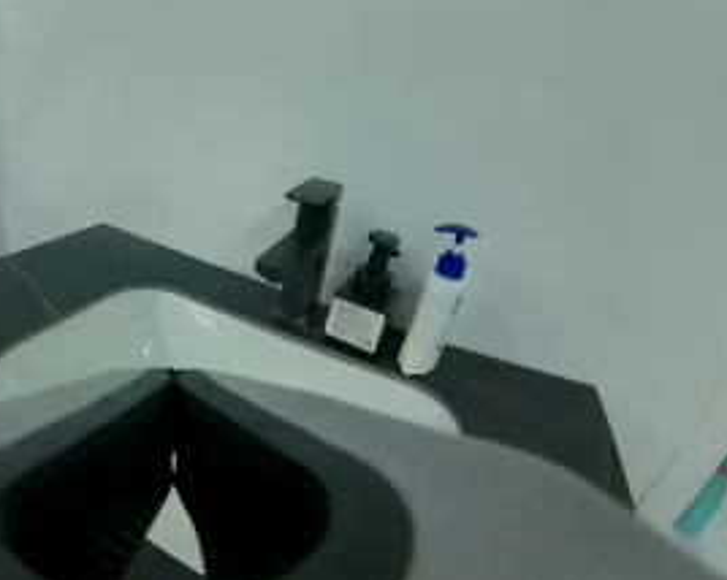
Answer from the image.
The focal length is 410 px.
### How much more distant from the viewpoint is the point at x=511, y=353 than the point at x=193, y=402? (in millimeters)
489 mm

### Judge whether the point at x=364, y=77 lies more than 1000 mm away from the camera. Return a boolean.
false

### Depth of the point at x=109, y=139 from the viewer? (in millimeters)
562 mm

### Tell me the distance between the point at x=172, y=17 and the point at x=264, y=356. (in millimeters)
505 mm

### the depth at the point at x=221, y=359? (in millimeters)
526 mm

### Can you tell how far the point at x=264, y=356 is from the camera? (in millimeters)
519 mm

